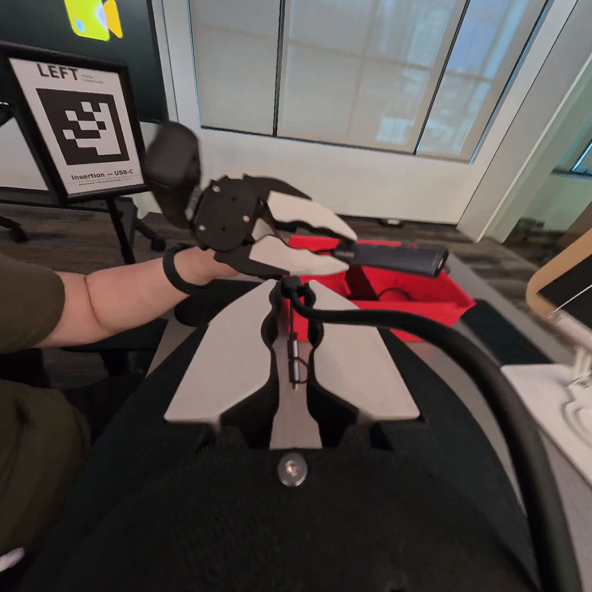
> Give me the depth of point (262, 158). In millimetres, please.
approximately 2533 mm
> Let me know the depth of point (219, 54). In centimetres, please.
approximately 209.2 cm
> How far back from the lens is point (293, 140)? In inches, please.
approximately 98.0 in
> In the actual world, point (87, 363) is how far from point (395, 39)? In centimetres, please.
approximately 331.5 cm
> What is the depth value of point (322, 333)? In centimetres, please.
approximately 9.2 cm
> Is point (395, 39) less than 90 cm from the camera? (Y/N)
N
